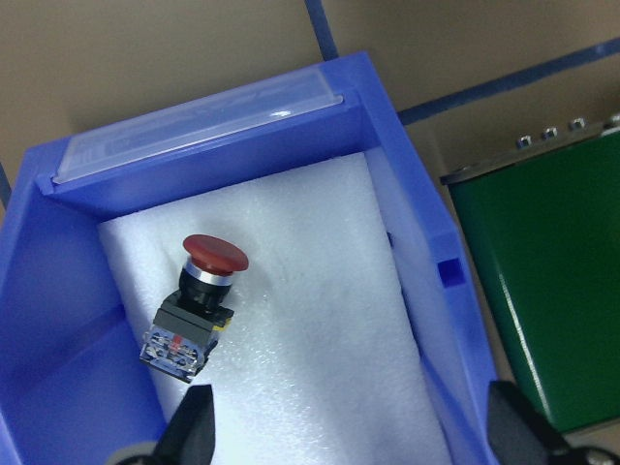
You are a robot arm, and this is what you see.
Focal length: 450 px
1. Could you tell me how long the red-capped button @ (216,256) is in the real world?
0.04 metres
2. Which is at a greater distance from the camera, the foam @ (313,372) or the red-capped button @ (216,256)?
the foam
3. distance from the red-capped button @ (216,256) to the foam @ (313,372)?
0.10 metres
